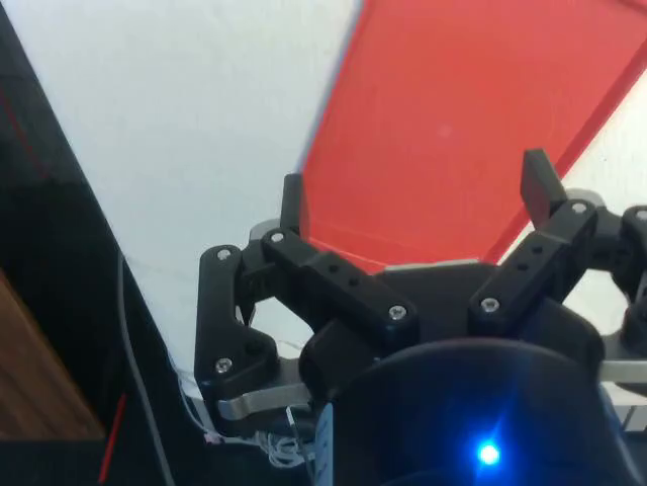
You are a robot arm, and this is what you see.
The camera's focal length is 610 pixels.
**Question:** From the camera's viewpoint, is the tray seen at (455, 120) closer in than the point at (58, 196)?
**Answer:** yes

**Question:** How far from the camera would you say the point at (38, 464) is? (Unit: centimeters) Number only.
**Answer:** 194.4

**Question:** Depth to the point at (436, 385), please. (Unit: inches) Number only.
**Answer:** 4.4

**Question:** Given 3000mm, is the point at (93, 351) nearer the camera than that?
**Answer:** yes

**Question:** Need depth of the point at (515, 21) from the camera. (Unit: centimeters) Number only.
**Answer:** 53.4

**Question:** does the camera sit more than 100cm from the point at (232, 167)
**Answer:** no

